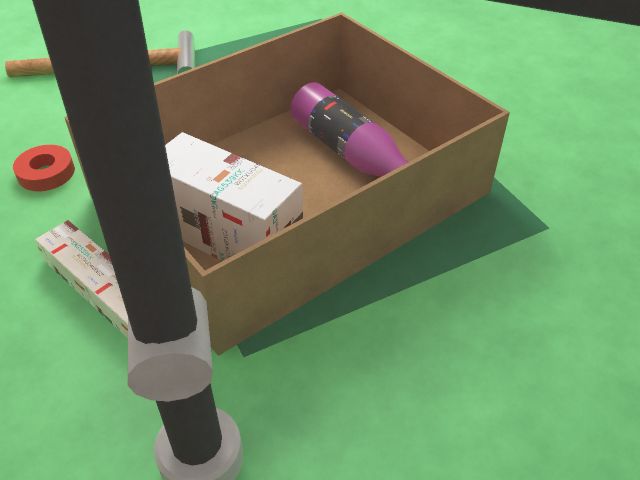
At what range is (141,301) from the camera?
1.294ft

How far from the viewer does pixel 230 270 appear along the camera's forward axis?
1.953 ft

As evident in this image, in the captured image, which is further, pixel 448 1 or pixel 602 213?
pixel 448 1

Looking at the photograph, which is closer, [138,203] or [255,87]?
[138,203]

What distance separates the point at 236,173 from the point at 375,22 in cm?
56.6

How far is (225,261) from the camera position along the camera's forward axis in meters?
0.59

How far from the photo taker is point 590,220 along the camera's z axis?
79.8 cm

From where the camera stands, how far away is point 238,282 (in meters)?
0.61

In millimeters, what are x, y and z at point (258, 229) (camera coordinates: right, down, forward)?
(-62, -11, 667)

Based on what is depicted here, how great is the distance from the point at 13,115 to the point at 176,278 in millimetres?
690

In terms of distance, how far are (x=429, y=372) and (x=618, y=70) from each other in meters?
0.66

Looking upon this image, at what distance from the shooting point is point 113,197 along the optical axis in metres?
0.34

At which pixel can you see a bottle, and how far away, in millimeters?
(346, 130), 830 millimeters

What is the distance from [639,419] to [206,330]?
0.42 metres

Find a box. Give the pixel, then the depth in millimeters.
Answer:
[228,198], 672 millimeters

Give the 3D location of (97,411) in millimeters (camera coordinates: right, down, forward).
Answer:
(-208, 160, 619)

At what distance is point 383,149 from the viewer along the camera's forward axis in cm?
80.7

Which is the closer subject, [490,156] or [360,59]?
[490,156]

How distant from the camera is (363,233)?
0.70 m
